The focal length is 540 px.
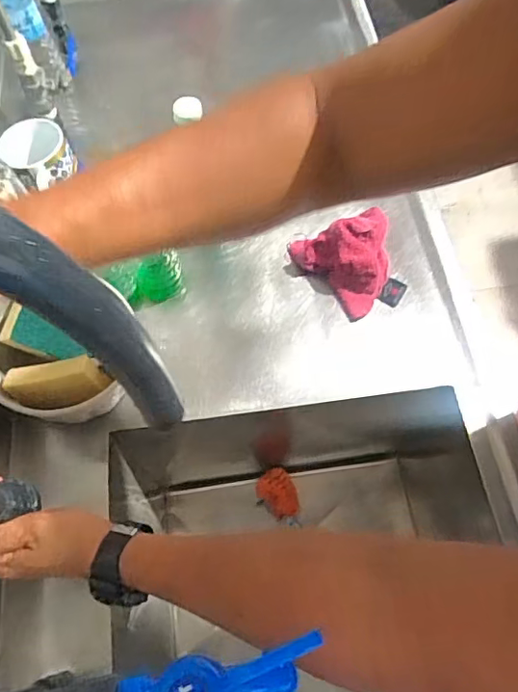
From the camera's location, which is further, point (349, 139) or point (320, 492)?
point (320, 492)

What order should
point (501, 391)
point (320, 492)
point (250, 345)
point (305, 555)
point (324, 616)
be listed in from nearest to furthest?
point (324, 616) → point (305, 555) → point (250, 345) → point (320, 492) → point (501, 391)

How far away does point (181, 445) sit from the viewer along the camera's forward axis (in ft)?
3.096

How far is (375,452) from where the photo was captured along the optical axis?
0.965 meters

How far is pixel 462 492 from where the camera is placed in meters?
0.928

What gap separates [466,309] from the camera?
68.36 inches

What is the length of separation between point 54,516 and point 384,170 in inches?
15.20

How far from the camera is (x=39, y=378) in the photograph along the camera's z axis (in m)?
0.578

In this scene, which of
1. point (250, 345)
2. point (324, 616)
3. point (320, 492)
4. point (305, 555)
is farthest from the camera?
point (320, 492)

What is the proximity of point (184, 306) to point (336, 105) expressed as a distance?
413 mm

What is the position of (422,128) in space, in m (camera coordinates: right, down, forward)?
(0.102, -0.136, 0.341)

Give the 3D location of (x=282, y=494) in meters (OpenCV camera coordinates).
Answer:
(0.039, 0.246, 0.902)

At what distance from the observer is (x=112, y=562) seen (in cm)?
47.2

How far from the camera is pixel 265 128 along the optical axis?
364 millimetres

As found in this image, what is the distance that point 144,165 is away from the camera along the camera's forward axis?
349 millimetres

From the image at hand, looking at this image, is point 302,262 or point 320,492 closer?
point 302,262

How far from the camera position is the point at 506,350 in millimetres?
1600

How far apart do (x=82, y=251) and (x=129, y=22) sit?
860mm

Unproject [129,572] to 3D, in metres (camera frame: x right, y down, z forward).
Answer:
(-0.110, 0.191, 0.461)

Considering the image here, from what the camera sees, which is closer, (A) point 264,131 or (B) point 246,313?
(A) point 264,131

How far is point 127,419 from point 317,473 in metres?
0.417

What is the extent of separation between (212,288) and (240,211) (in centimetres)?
36.2

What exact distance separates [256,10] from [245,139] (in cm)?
80.3
